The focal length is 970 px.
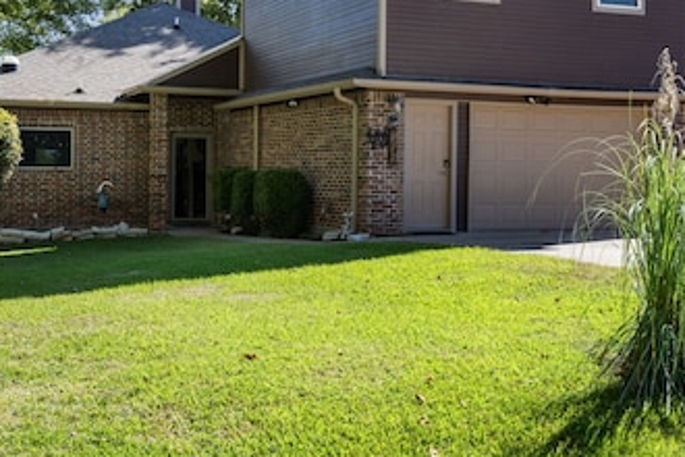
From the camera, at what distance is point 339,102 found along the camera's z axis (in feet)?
48.5

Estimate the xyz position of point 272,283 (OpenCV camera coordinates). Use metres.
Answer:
(-0.68, 0.53, 9.47)

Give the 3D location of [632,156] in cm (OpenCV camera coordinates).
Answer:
(165, -41, 556)

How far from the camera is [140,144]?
1920 centimetres

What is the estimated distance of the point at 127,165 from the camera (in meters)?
19.1

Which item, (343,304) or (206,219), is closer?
(343,304)

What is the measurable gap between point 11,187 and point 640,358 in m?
15.3

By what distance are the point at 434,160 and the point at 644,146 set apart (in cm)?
954

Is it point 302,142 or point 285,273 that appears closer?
point 285,273

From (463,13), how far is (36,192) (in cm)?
893

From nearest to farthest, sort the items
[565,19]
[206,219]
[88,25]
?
[565,19] < [206,219] < [88,25]

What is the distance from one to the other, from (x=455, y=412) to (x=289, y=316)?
280cm

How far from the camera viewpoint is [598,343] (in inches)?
229

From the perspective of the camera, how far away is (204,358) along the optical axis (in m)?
6.26

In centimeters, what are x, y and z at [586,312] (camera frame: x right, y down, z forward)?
(185, 64, 742)

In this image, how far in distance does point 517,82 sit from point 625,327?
9965 millimetres

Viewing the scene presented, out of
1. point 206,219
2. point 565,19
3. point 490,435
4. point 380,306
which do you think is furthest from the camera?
point 206,219

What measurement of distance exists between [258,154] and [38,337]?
10682 mm

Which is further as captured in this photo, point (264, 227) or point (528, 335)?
point (264, 227)

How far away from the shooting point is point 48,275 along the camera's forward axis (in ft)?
36.3

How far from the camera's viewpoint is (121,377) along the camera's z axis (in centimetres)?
588

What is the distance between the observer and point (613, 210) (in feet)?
18.4

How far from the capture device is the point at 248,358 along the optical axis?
20.4 ft
